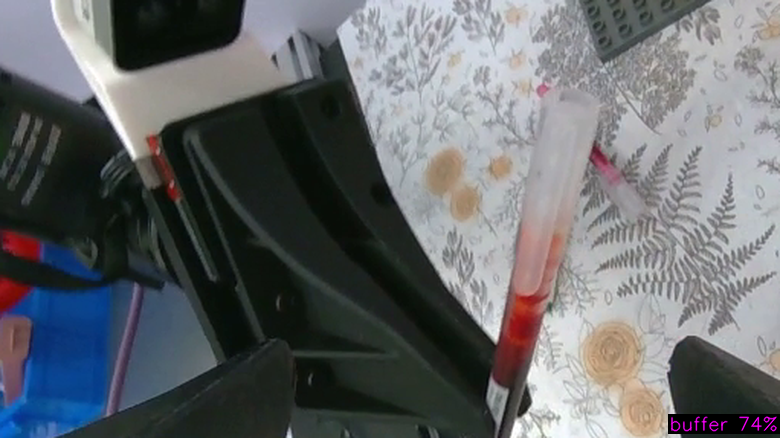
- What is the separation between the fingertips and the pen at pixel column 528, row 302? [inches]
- Close to 0.6 inches.
